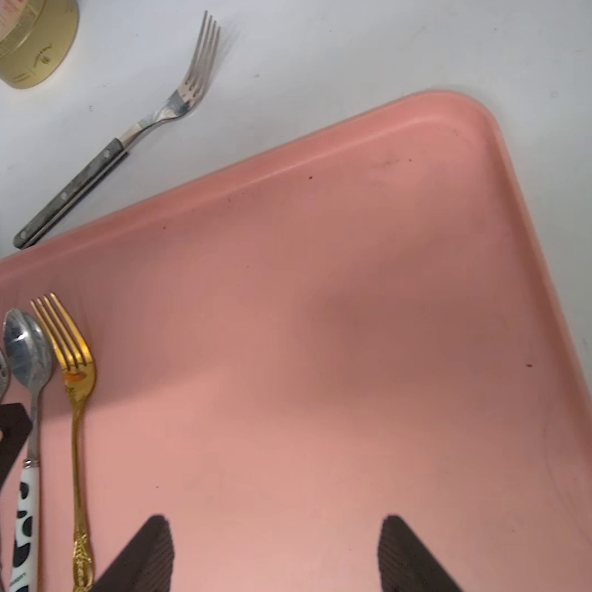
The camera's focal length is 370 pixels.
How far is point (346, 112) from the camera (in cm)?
22.6
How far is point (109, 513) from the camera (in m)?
0.23
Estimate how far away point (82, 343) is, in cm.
25.0
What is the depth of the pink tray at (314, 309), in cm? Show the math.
Actual span ≈ 26.9 cm
Edge pixels: (91, 532), (577, 364)
Span in pixels = √((577 - 91)² + (532 - 364)²) = 514 px
Depth = focal length · actual span / span in pixels = 370 · 26.9 / 514 = 19.4 cm
